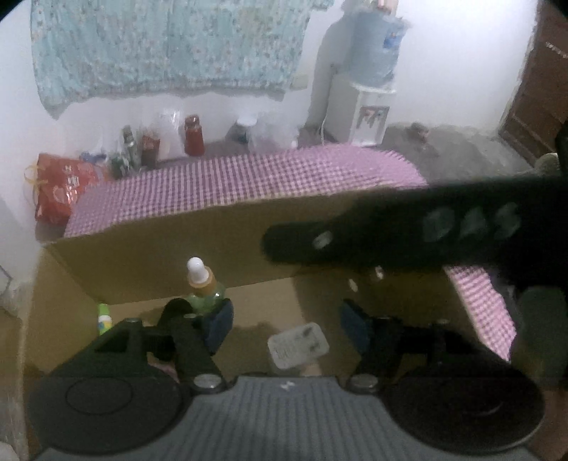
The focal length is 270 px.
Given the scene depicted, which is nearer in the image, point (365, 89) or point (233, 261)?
point (233, 261)

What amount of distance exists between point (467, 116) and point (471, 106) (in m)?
0.107

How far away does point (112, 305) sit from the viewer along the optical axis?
24.6cm

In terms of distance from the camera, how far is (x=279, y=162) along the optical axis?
0.428 meters

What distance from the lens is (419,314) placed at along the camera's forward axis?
21.4cm

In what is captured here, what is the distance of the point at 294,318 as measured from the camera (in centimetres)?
26.5

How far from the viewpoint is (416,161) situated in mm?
1381

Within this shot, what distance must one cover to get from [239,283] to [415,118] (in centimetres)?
194.1

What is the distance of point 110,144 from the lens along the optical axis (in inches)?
40.72

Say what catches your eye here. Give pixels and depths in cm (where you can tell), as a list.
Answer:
- brown door (535, 99)
- patterned blue cloth (170, 46): 83.3 cm
- pink checked cloth (248, 177): 40.4 cm
- small green-and-white tube (104, 318): 22.6 cm
- open cardboard box (170, 244): 21.3 cm
- water dispenser (369, 106)

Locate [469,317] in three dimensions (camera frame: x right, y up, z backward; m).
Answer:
(0.136, -0.054, -0.158)

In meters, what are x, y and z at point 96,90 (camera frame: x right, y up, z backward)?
(-0.854, 0.694, -0.814)

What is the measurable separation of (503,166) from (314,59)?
1.724 m

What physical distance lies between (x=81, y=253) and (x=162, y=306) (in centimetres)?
10.8

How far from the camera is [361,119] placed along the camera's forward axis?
1.243 metres

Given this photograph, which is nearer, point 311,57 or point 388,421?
point 388,421

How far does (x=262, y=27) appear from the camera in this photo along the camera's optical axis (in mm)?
911

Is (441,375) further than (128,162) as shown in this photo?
No
